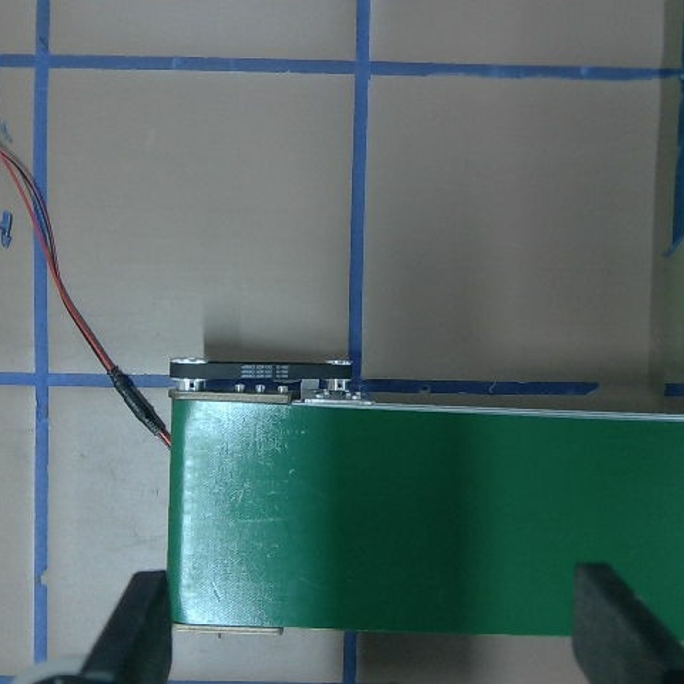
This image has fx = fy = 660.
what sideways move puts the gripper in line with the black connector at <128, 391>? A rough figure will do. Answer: 16 centimetres left
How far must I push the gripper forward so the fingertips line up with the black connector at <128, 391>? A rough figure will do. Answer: 34 centimetres
